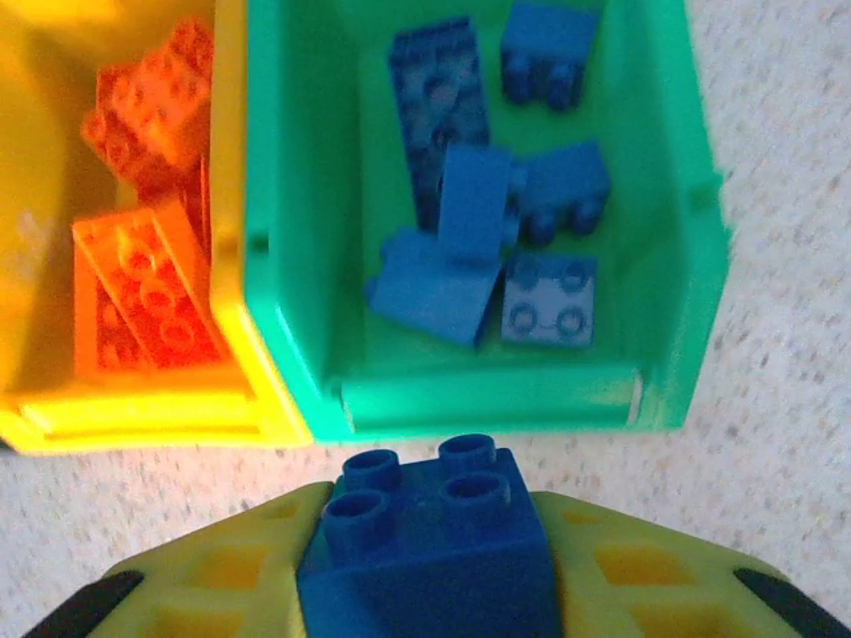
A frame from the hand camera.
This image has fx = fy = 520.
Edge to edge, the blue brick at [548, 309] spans three centimetres.
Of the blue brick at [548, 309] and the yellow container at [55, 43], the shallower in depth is the blue brick.
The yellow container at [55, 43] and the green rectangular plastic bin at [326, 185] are fourteen centimetres apart.
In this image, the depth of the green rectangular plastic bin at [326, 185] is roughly eighteen centimetres.
